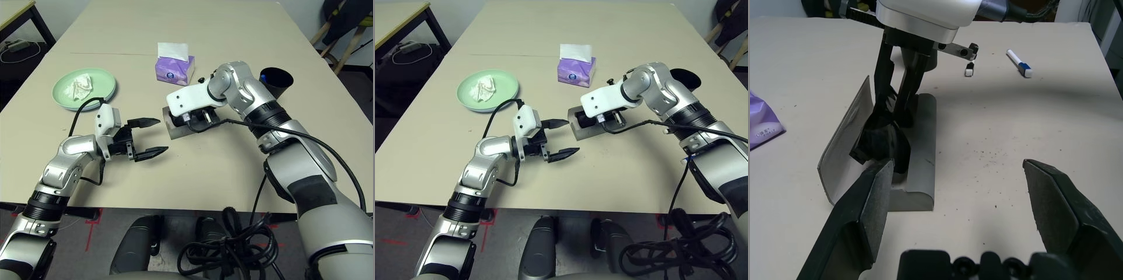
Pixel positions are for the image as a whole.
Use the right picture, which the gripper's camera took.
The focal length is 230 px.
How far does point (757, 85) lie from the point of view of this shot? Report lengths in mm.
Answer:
403 mm.
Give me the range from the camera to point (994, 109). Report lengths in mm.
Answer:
291 mm.
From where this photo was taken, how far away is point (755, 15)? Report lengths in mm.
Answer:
1288 mm.
